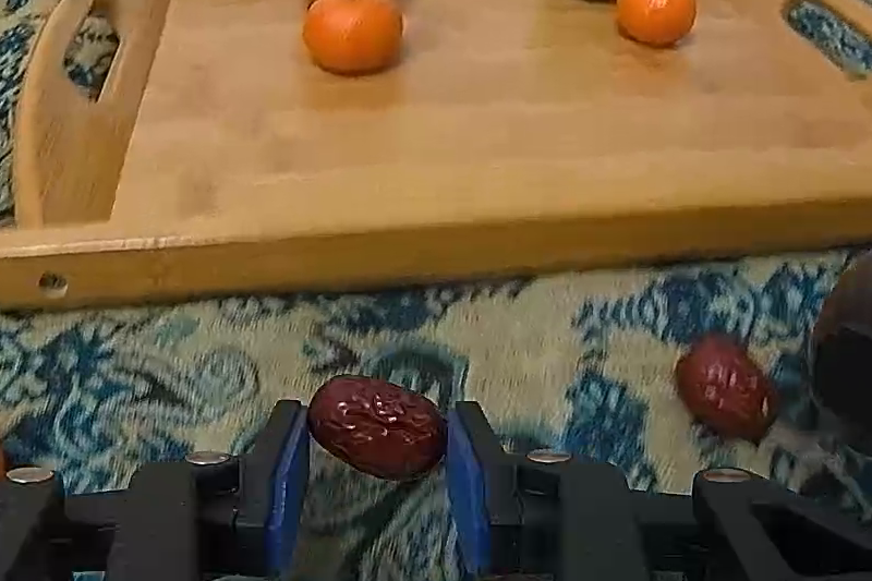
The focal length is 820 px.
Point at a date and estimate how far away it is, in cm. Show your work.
Position in the image: (376, 425)
Endpoints: (359, 469), (394, 384)
Size in pixels = √((394 - 359)² + (469 - 384)²) = 92 px
True size ≈ 1.8 cm
Distance from the camera = focal length × true size / size in pixels = 820 × 1.8 / 92 = 16.0 cm
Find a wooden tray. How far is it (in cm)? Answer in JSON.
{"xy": [522, 140], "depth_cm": 28.6}
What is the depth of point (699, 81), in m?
0.33
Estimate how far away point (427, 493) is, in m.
0.19
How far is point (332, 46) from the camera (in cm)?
31.1
